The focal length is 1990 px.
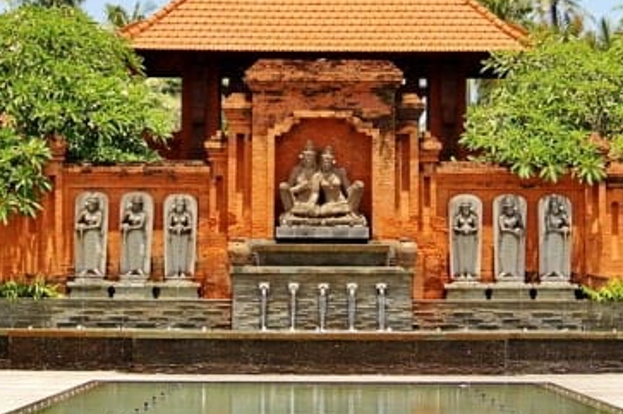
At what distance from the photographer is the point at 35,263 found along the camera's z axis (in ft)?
105

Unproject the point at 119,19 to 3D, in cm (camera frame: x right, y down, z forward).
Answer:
(-611, -595, 6319)

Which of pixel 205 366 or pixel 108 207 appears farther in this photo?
pixel 108 207

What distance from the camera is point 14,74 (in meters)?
31.5

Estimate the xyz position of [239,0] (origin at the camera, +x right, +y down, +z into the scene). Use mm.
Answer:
(-1307, -3734, 36008)

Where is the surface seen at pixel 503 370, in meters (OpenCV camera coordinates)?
(2.50, 2.12, 25.87)

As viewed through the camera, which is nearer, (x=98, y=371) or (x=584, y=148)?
(x=98, y=371)

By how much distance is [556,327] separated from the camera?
2908cm

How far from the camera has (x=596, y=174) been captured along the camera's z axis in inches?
1227

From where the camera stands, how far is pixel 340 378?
24673mm

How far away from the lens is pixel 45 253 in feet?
104

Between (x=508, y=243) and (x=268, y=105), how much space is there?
14.7 feet

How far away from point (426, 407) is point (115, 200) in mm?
12898

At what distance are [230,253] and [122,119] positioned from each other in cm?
300

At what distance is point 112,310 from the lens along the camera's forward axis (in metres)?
29.5

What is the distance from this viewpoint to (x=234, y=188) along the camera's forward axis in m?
32.1

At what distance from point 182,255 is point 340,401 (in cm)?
1099

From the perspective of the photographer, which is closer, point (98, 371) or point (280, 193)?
point (98, 371)

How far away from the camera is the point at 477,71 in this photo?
35.7 metres

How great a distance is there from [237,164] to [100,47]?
2941 mm

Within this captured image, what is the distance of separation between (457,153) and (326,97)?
3.60 metres
